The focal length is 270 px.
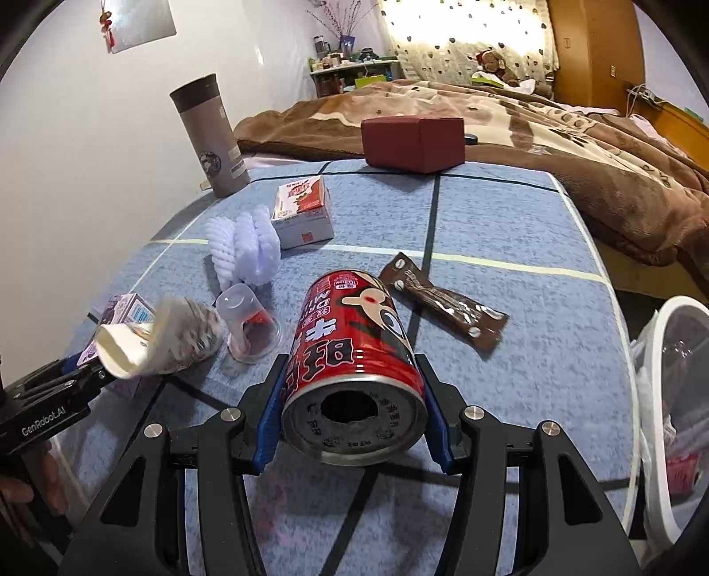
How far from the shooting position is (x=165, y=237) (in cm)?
33.7

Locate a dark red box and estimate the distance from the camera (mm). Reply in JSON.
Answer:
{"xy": [414, 142], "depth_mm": 261}

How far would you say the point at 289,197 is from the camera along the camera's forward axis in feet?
0.820

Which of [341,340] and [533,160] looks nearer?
[341,340]

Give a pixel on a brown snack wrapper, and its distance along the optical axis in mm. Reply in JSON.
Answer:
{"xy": [443, 305], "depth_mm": 160}

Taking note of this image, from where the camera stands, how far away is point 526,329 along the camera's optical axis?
14.3 cm

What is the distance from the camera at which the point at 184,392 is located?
0.158m

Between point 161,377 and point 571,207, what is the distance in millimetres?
429

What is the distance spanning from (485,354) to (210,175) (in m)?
0.423

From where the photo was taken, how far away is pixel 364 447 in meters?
0.094

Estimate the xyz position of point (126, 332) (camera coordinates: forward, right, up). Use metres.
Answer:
(0.123, -0.133, -0.023)

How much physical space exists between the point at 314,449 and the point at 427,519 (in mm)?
65

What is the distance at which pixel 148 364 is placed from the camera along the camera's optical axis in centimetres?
10.9

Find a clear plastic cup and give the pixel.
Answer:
(248, 323)

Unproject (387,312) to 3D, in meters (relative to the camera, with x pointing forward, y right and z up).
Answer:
(0.113, 0.016, -0.007)

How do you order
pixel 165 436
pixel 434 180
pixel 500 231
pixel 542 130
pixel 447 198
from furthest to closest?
pixel 542 130
pixel 434 180
pixel 447 198
pixel 500 231
pixel 165 436

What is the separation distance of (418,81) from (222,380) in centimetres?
171.8

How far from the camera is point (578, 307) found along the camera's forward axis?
14.1cm

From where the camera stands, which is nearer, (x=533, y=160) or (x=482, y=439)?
(x=482, y=439)

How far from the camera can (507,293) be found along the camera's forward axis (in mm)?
164

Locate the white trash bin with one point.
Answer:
(664, 399)

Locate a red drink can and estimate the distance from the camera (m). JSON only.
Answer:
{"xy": [349, 367], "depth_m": 0.084}

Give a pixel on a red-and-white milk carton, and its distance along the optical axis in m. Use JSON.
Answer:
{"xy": [303, 212], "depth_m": 0.221}
